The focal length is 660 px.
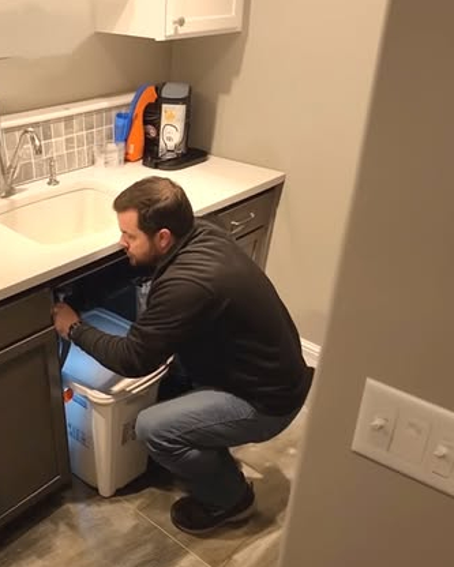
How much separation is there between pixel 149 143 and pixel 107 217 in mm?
444

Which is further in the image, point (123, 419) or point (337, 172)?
point (337, 172)

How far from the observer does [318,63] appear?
247cm

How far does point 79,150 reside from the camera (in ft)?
8.22

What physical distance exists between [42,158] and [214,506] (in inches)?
53.6

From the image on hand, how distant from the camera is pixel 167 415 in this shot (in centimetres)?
194

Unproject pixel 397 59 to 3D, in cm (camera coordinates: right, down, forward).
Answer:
(18, -24, 74)

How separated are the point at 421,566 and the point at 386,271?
0.43 meters

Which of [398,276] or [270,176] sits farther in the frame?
[270,176]

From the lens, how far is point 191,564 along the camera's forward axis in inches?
78.1

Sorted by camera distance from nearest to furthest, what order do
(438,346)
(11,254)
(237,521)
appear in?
(438,346), (11,254), (237,521)

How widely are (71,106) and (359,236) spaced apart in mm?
1879

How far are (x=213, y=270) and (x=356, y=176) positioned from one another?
0.99 metres

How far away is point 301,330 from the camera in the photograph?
9.71 ft

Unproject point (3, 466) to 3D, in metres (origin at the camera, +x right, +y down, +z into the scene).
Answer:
(-0.65, 0.53, 1.85)

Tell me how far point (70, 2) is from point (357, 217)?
1.91m

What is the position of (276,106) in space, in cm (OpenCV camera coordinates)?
(19, -69, 262)

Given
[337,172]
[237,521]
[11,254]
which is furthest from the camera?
[337,172]

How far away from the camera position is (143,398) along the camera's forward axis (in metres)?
2.08

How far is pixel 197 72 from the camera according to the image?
277 cm

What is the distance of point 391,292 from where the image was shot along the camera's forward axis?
81 centimetres

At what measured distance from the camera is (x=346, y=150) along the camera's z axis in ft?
8.28

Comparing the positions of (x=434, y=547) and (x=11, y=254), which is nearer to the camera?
(x=434, y=547)
